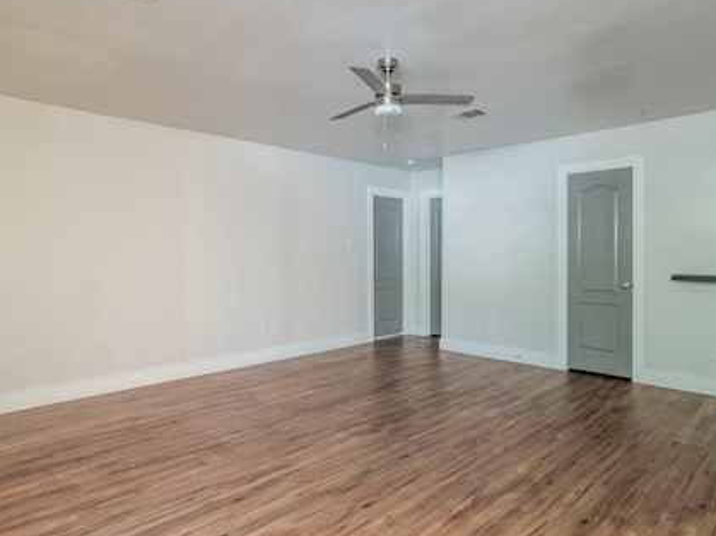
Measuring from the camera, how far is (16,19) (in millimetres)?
2865

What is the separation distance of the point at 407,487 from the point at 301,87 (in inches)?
119

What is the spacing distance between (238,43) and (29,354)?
3296mm

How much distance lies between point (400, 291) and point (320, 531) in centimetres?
592

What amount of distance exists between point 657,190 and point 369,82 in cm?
353

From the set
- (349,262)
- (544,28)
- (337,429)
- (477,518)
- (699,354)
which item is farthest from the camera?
(349,262)

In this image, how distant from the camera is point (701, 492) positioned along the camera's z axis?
278 cm

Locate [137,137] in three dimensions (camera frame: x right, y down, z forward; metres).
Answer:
(-2.23, -1.31, 5.04)

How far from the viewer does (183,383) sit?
16.9ft

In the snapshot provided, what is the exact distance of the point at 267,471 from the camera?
3027mm

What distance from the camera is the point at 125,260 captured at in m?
4.94

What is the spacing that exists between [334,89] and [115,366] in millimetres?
3388

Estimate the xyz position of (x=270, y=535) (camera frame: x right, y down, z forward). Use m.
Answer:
(-0.43, 1.30, 2.33)

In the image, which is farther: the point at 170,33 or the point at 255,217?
the point at 255,217

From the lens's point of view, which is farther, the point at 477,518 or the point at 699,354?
the point at 699,354

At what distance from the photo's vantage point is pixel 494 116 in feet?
15.9

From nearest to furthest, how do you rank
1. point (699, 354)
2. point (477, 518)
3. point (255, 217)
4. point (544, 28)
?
point (477, 518) → point (544, 28) → point (699, 354) → point (255, 217)

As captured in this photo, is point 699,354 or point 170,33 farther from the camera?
point 699,354

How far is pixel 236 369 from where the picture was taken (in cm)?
575

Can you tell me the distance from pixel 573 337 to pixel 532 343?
1.65 feet

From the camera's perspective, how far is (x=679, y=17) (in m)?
2.89

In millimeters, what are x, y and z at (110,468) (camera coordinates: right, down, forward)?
(-1592, 1293, 3080)

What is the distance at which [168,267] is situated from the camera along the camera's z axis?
207 inches
